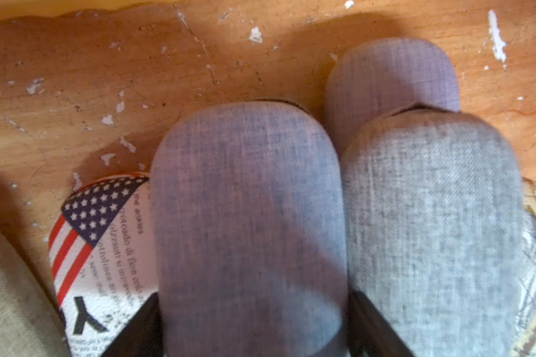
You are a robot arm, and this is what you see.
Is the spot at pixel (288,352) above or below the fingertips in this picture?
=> below
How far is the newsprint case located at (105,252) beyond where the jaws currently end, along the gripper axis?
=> around 0.7 in
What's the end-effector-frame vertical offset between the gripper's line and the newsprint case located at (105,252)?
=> up by 0.2 in
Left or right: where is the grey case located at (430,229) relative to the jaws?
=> right
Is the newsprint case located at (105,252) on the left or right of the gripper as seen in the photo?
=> left
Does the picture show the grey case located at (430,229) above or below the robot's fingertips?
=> above
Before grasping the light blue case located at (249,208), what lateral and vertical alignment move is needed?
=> left by 0.0 in and up by 1.5 in
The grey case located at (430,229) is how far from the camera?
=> around 3.3 in
